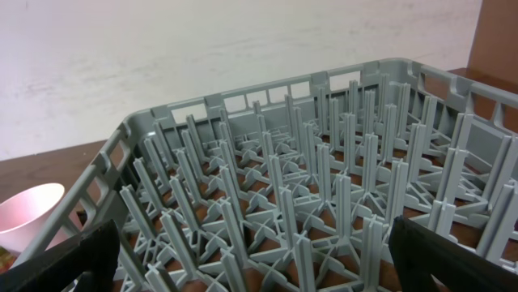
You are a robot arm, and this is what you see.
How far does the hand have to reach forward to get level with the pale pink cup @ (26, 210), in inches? approximately 6.9 in
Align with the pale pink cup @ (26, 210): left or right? left
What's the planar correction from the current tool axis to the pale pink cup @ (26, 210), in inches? 10.9 in left / 5.1 in down
